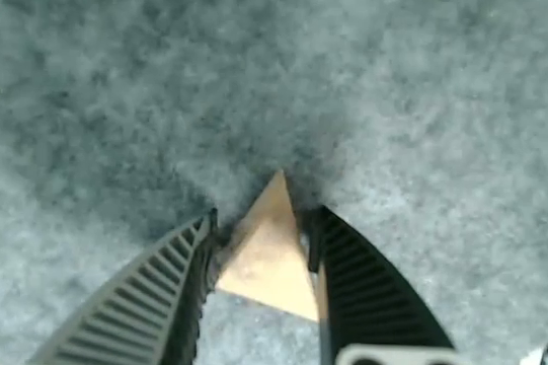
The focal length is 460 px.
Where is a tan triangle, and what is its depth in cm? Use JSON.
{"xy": [267, 256], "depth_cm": 12.0}
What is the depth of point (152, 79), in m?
0.10
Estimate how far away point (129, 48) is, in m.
0.09
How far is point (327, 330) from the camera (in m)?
0.09
